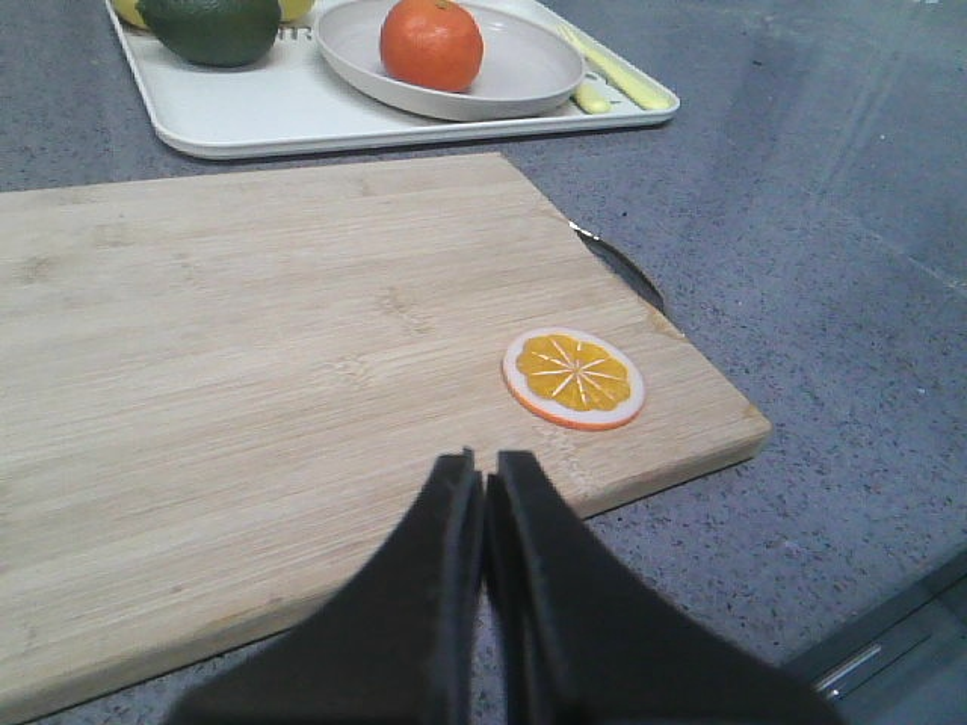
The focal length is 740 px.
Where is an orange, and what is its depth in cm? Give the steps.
Location: (431, 44)
Opposite edges: (380, 46), (482, 46)
Size in the image = 482 − 380 = 102 px
Physical size ≈ 6.9 cm
Depth = focal length × physical size ÷ size in the image = 740 × 6.9 ÷ 102 = 50.1 cm
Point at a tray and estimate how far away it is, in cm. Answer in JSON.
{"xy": [280, 106], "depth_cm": 47.9}
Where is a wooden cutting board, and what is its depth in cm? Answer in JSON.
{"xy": [247, 358], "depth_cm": 28.3}
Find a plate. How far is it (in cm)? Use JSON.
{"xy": [532, 68], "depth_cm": 59.9}
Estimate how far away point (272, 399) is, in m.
0.269
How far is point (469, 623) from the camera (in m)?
0.091
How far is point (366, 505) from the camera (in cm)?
24.1
